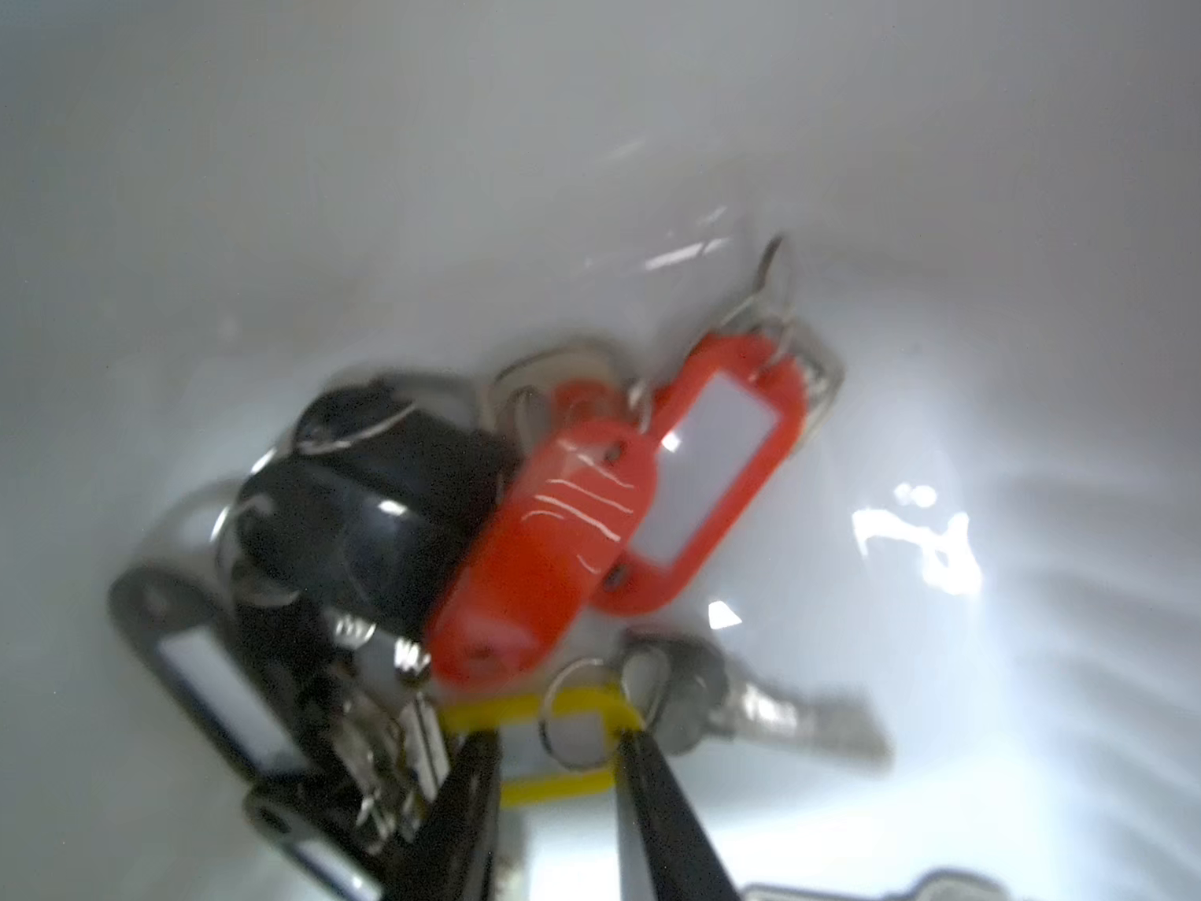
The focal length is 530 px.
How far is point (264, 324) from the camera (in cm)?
8.8
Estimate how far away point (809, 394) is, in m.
0.09
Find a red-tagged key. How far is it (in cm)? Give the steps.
Position in the image: (553, 539)
Edge pixels: (460, 688), (627, 423)
Size in the image = √((627 - 460)² + (688 - 423)²) = 313 px
Actual size ≈ 4.7 cm
Distance from the camera = focal length · actual size / size in the image = 530 · 4.7 / 313 = 8.0 cm
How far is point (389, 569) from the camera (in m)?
0.08
